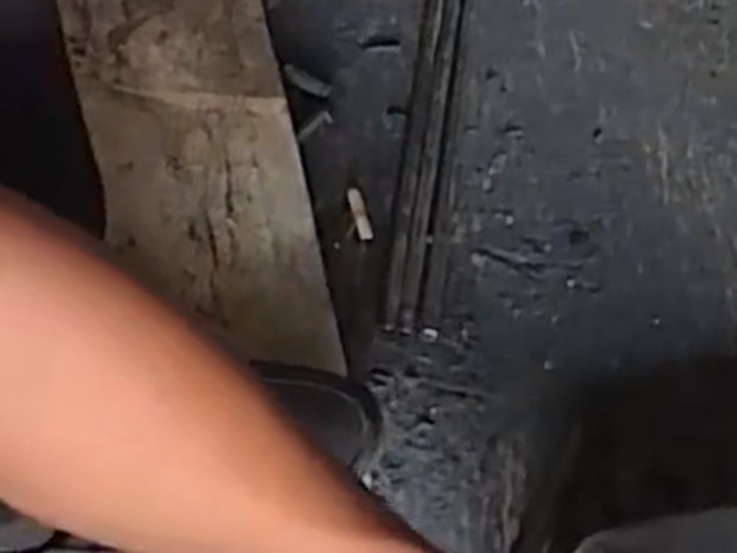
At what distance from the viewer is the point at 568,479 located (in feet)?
2.057

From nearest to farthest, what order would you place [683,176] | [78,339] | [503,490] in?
[78,339], [503,490], [683,176]

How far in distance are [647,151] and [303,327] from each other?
0.258 metres

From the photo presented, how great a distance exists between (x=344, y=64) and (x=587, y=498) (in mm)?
335

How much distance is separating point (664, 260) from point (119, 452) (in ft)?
1.446

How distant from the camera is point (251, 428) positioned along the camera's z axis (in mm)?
361

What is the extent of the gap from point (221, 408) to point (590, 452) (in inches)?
13.26

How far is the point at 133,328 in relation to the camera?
332mm

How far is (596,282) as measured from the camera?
688mm

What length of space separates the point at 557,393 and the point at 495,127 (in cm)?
19.3

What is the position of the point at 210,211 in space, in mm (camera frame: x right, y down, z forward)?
(-100, -42, 708)

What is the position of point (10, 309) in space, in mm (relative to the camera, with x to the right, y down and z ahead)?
(-97, 8, 309)

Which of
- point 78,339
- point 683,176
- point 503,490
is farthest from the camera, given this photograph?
point 683,176

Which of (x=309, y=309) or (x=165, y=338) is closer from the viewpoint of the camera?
(x=165, y=338)

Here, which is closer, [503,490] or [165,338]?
[165,338]

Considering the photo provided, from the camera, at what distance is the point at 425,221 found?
0.705 m

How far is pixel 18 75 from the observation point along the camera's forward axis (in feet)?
1.351

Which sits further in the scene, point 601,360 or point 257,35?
point 257,35

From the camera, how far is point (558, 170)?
0.723 meters

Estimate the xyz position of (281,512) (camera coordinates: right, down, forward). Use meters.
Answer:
(-0.028, 0.077, 0.372)

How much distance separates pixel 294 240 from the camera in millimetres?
685

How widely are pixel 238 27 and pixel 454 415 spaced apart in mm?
316

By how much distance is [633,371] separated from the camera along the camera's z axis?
659 mm
